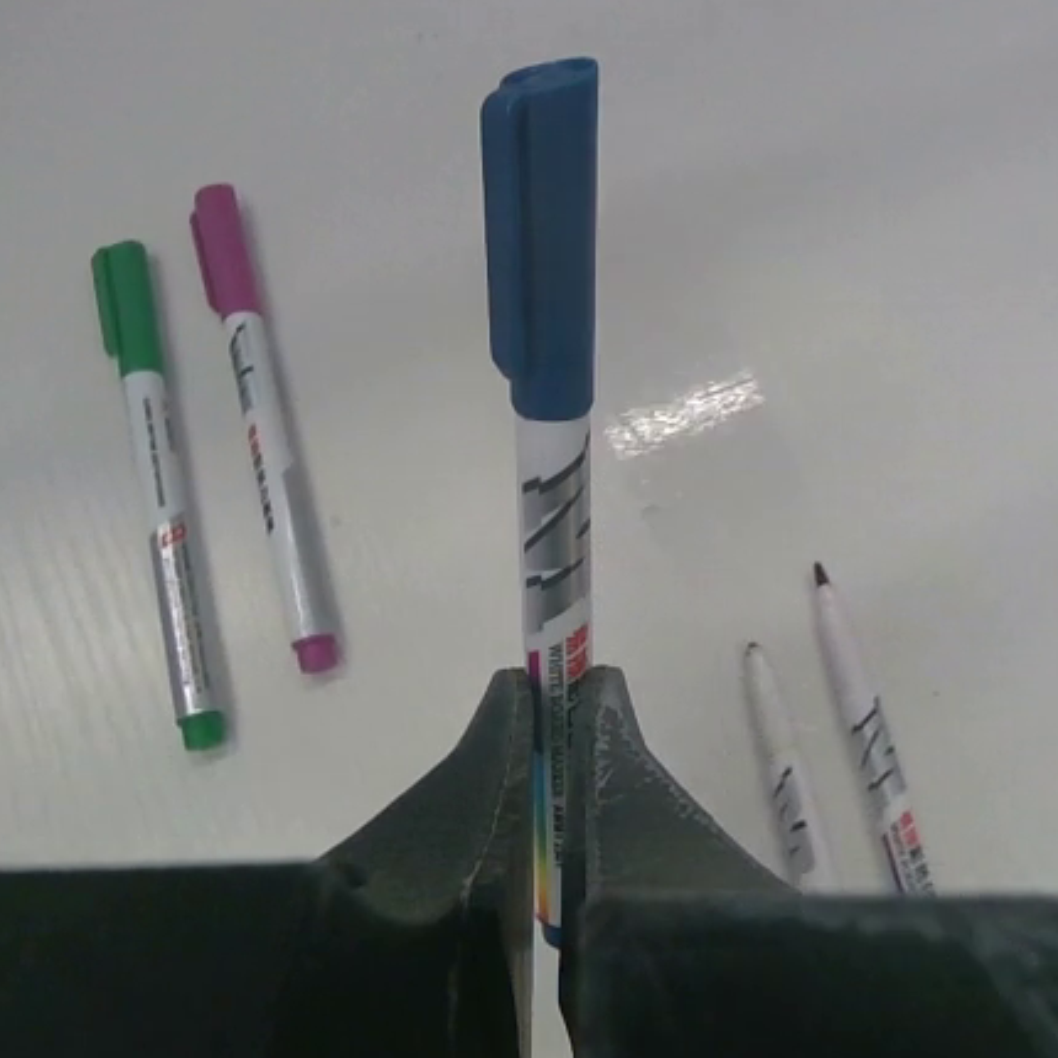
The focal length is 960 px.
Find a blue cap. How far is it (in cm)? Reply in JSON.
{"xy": [542, 114], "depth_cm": 10.1}
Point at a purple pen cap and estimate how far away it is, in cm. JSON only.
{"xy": [215, 222], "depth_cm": 26.6}
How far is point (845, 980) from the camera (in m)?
0.032
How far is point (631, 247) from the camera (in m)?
0.289
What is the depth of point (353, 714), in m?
0.238
